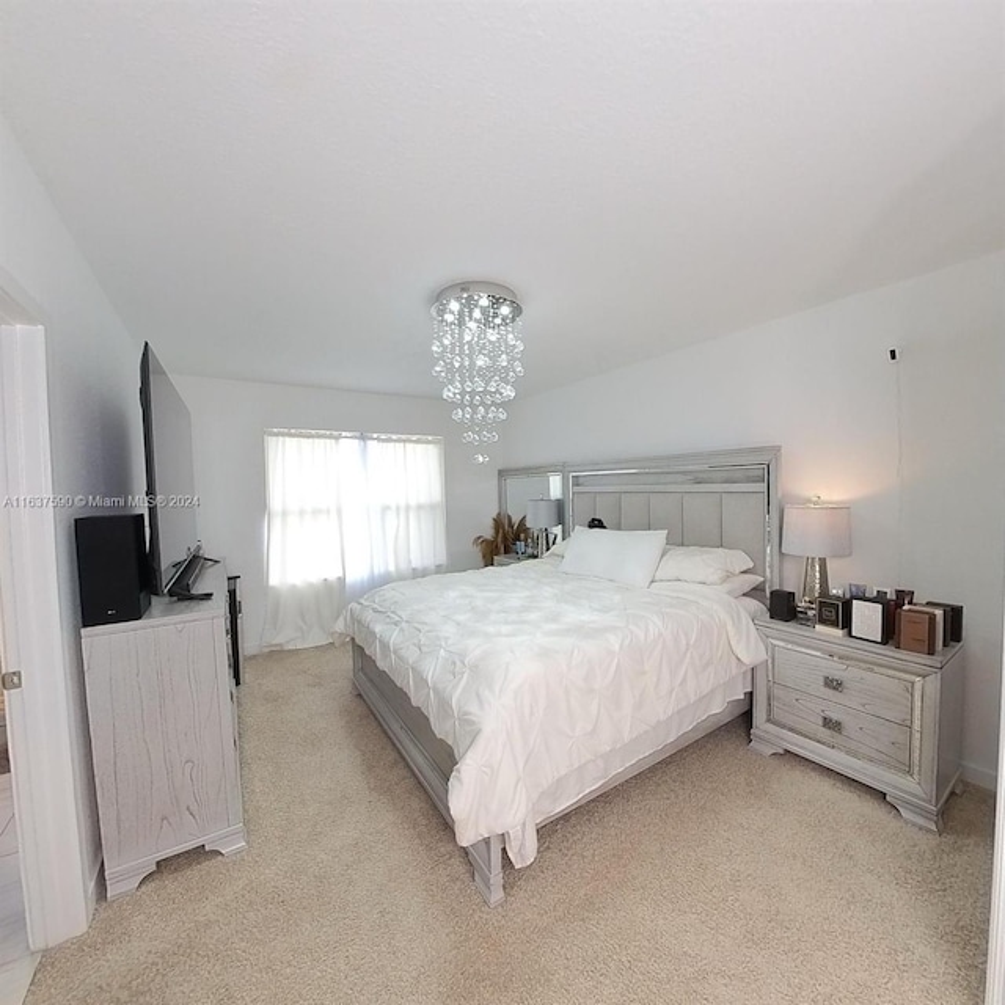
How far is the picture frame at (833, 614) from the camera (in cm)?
230.4
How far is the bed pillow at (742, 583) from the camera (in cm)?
286.5
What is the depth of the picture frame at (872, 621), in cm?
217.2
